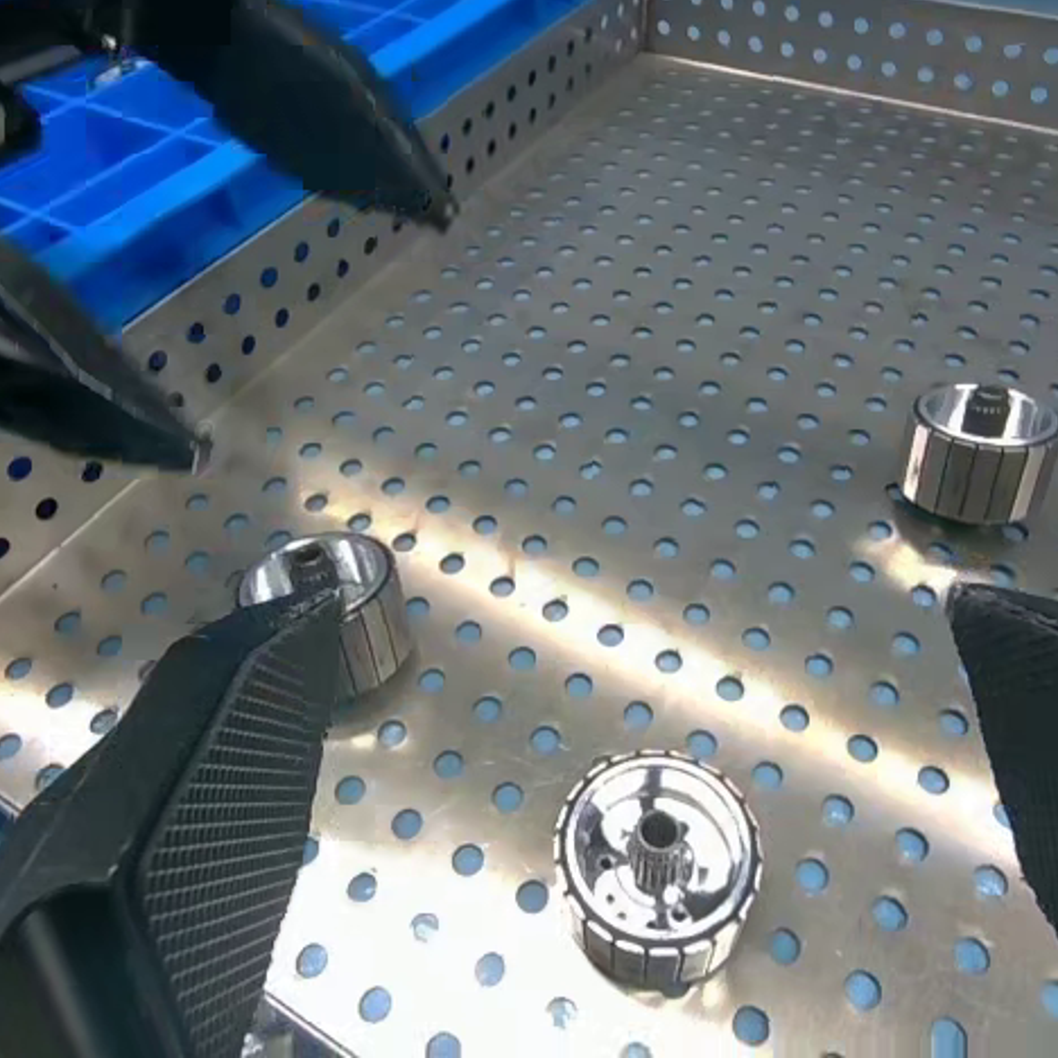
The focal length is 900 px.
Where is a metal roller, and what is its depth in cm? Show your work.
Pixel: (980, 446)
Edges: (908, 434), (1050, 472)
Span in pixels = sqrt((1050 - 908)**2 + (472 - 434)**2) = 147 px
Real span ~ 3.6 cm
Depth = focal length * real span / span in pixels = 900 * 3.6 / 147 = 22.0 cm
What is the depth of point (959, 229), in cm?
34.7
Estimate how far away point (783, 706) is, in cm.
21.2
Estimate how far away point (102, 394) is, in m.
0.112
